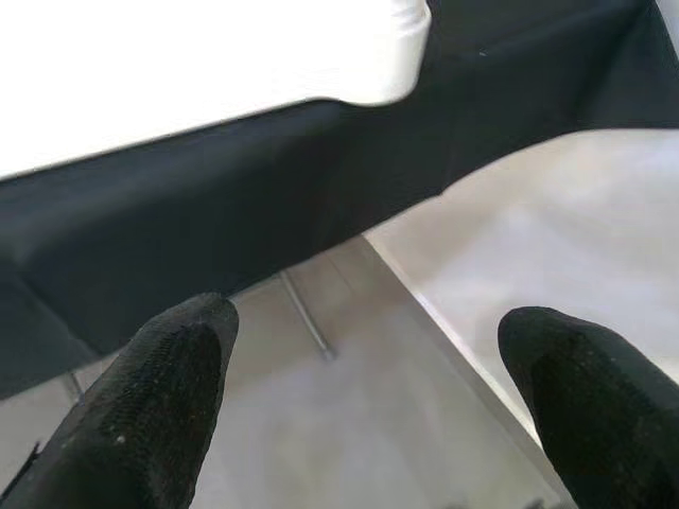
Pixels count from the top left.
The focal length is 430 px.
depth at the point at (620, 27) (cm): 35.4
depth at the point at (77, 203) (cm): 23.9
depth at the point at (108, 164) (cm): 24.7
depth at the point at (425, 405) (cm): 84.0
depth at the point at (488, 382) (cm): 83.4
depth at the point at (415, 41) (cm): 24.0
